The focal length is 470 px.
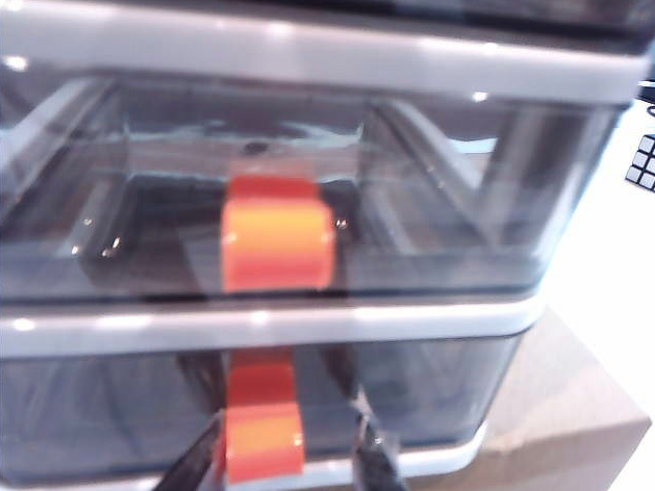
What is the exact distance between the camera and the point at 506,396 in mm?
157

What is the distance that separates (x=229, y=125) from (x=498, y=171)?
0.056 m

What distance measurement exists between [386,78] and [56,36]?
0.052m

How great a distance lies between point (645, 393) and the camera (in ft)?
0.944

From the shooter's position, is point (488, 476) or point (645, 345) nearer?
point (488, 476)

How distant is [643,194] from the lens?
587 millimetres

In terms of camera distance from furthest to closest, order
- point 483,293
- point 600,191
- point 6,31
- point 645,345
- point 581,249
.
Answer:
point 600,191
point 581,249
point 645,345
point 483,293
point 6,31

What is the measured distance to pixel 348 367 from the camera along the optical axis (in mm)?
115

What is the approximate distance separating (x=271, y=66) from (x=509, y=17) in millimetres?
44

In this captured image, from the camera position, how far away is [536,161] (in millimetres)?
100

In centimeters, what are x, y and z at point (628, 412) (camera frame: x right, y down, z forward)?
(10.0, 5.6, 15.5)

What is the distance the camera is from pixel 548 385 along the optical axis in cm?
16.3

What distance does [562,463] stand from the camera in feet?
0.497

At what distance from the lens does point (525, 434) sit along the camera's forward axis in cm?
14.5

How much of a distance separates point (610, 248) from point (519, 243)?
0.412 metres

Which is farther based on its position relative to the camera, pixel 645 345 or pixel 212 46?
pixel 645 345

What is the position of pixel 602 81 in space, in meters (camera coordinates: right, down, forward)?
(0.053, -0.032, 0.091)

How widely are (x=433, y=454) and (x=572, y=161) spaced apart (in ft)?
0.287

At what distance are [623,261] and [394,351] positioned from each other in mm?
407

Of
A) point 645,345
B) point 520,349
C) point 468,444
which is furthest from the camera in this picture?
point 645,345

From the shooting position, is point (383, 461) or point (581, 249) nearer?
point (383, 461)

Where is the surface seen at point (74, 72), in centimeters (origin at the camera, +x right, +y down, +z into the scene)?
(-4.0, -2.7, 7.6)

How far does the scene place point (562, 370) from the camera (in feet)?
0.557
